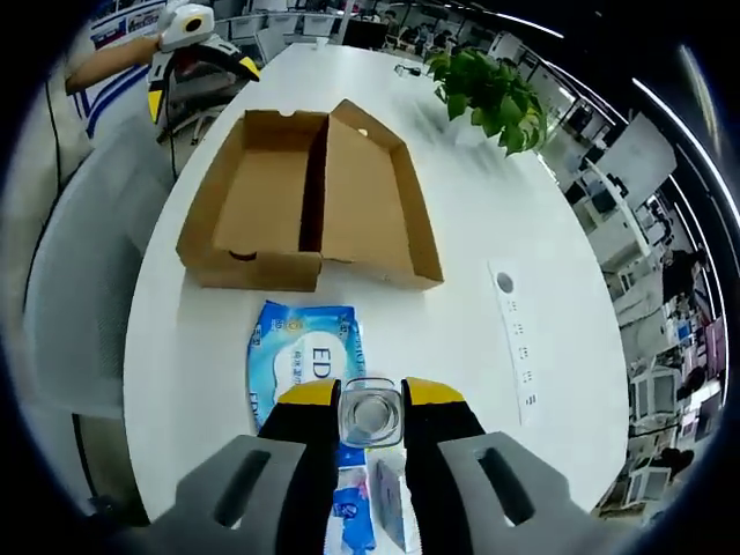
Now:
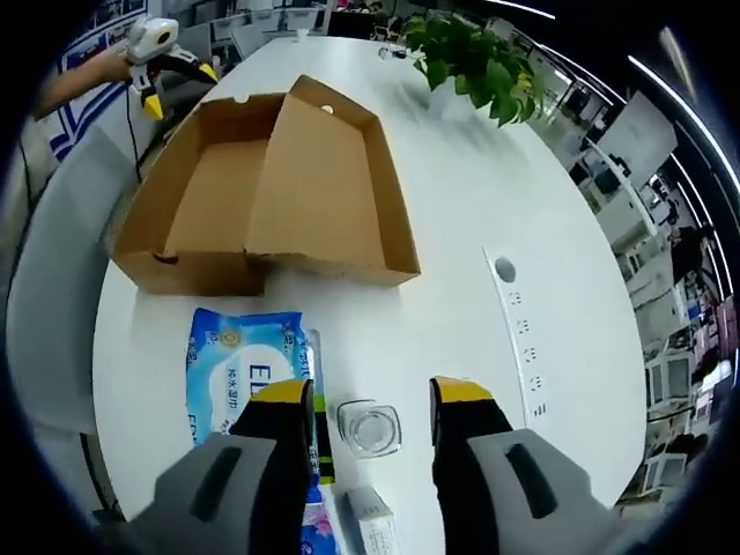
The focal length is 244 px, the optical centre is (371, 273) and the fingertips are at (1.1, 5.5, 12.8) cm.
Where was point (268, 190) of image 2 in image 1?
[332, 207]
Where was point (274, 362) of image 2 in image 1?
[333, 346]
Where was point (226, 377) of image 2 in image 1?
[291, 358]
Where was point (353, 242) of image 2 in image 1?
[389, 250]
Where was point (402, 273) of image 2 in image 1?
[429, 281]
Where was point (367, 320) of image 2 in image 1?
[398, 318]
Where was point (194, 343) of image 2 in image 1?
[260, 330]
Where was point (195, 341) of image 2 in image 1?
[261, 328]
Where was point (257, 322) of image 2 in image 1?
[316, 313]
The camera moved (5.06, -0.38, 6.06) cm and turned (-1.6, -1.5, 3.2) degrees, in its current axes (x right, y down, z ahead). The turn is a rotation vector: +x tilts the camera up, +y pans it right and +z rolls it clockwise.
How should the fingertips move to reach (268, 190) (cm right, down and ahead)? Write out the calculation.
Match in image 1: (332, 207)
Lens distortion: too large to triangulate
Depth by eye: about 19.6 cm
Right of the camera: about -9.2 cm
Down from the camera: about -7.4 cm
Offset = (right, down, depth) - fingertips = (-9.2, -7.4, 19.6) - (1.1, 5.5, 12.8) = (-10.3, -12.9, 6.8) cm
Would the fingertips close on that exact spot? no
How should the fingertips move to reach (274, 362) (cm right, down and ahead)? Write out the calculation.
Match in image 1: (333, 346)
Lens distortion: too large to triangulate
Depth by eye: about 17.9 cm
Right of the camera: about -7.9 cm
Down from the camera: about 7.3 cm
Offset = (right, down, depth) - fingertips = (-7.9, 7.3, 17.9) - (1.1, 5.5, 12.8) = (-9.0, 1.8, 5.1) cm
Would the fingertips close on that exact spot? no
